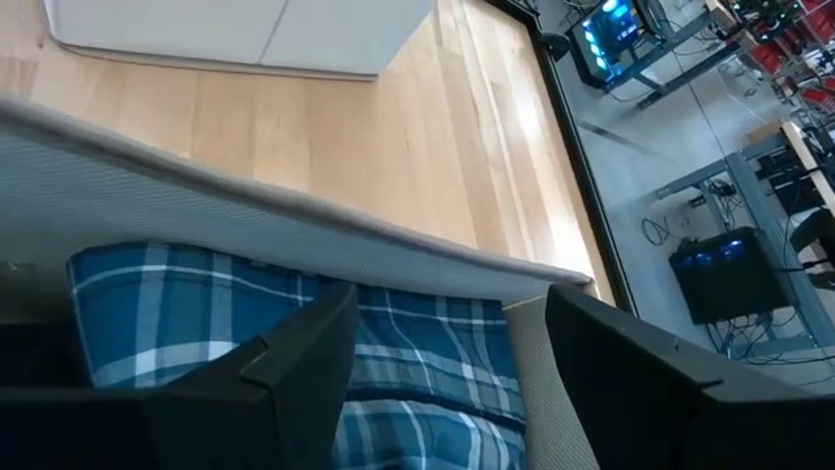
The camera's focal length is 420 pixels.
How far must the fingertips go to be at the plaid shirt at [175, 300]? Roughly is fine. Something like 0.08 m.
